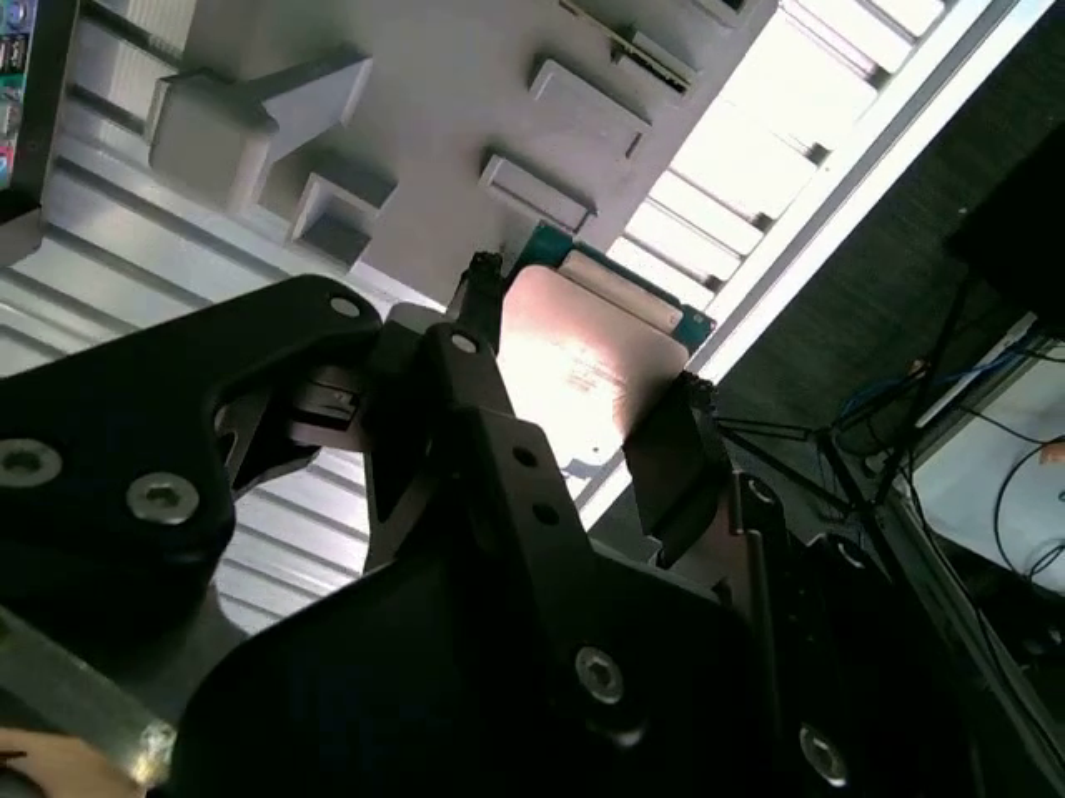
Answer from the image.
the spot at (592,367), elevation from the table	208 millimeters
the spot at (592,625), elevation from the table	289 millimeters
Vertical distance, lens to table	331 millimeters
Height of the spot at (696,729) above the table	294 millimeters
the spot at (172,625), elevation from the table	293 millimeters
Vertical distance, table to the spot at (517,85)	0 millimeters
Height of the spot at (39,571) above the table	296 millimeters
